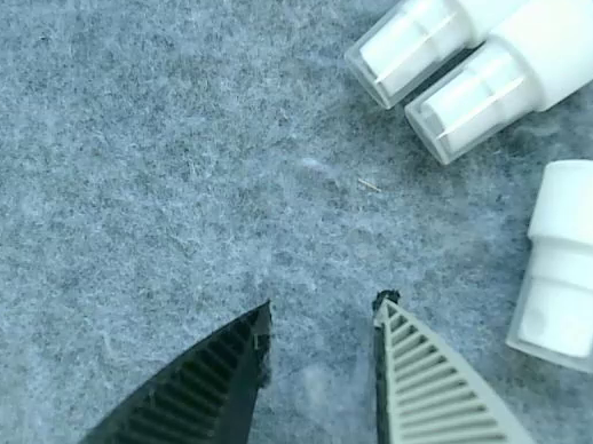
### Let me know the depth of the spot at pixel (284,139). Measure in cm.
~13.6 cm

### How much distance separates the camera from the spot at pixel (534,32)? Measure in cm.
~10.6 cm

### Which one is closer up, the spot at pixel (459,338) or the spot at pixel (111,159)?
The spot at pixel (459,338)

### the depth at the spot at pixel (191,231)? Measure in cm.
~13.8 cm

### Where along the depth axis is the spot at pixel (283,74), counting from the camera? Measure in cm.
~13.8 cm

### Quick one: depth of the spot at pixel (542,369)? Measure in cm.
~11.7 cm

